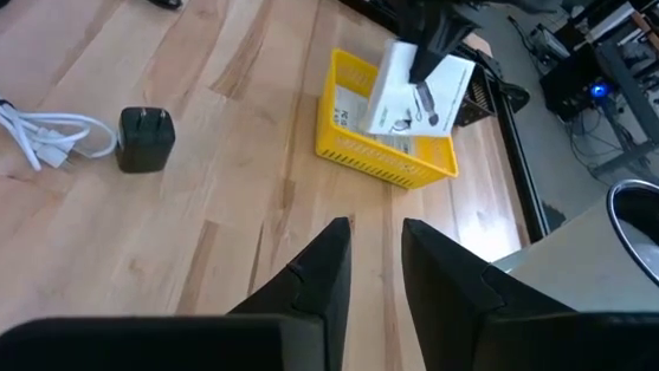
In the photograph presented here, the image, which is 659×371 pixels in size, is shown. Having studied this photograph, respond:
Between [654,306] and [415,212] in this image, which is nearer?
[654,306]

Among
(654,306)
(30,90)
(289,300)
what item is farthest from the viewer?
(30,90)

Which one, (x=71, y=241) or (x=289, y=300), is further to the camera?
(x=71, y=241)

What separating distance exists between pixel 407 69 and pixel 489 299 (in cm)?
30.7

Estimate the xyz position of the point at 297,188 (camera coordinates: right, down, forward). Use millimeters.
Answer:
(-29, 2, 354)

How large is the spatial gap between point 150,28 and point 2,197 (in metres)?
0.197

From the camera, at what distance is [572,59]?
3.213 meters

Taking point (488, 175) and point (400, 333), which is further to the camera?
point (488, 175)

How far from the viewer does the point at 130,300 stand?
0.246m

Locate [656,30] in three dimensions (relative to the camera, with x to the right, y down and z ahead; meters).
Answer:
(2.598, -1.235, 2.878)

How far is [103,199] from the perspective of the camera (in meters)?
0.267

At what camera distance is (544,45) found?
11.597ft

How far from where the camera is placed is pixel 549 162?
2.650 meters

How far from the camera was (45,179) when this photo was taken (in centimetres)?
25.6

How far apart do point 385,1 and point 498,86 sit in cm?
24.7

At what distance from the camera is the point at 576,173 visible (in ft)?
9.155

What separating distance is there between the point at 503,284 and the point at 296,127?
339 mm

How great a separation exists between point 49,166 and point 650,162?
404.7 cm

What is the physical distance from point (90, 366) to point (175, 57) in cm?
36.7

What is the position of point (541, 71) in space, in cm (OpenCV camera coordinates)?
(201.0, -108.2, 351.2)

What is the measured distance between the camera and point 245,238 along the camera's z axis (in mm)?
305

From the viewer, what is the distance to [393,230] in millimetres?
388

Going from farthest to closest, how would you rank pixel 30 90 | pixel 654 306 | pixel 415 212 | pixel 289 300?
pixel 415 212, pixel 30 90, pixel 654 306, pixel 289 300
